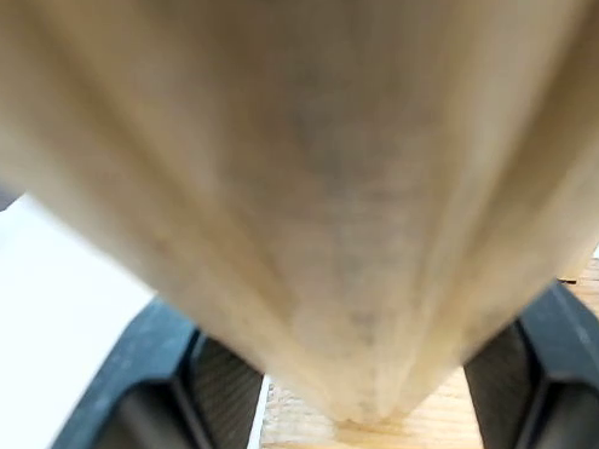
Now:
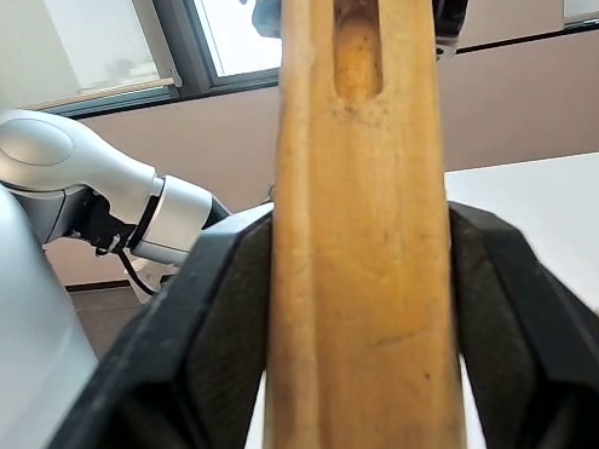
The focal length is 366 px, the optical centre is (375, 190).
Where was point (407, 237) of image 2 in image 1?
moved
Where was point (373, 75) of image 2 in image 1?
moved
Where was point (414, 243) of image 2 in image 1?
moved
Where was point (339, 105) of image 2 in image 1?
moved
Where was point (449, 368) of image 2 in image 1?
moved
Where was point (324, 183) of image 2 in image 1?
moved
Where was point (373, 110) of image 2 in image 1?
moved
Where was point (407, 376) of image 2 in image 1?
moved
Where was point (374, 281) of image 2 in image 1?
moved
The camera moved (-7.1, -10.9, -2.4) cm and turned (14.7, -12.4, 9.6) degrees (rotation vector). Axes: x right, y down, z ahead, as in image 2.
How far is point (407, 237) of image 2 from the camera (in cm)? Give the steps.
Same point in image 1: it moved, so can't triangulate
Depth: about 7.7 cm
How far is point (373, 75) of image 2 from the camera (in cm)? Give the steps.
Same point in image 1: it moved, so can't triangulate
Depth: about 8.9 cm
